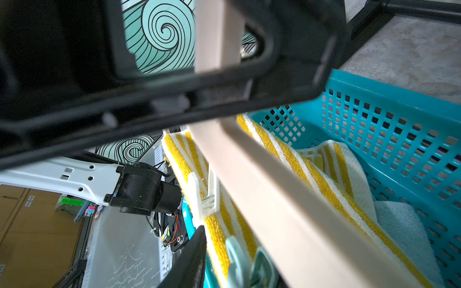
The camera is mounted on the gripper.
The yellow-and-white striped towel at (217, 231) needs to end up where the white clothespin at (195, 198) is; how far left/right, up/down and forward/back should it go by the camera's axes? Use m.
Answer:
0.014 m left, then 0.022 m up, then 0.001 m back.
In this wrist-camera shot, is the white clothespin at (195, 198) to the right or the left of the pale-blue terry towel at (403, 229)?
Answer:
Left.
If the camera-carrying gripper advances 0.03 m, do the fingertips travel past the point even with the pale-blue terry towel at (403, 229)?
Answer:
Nope.
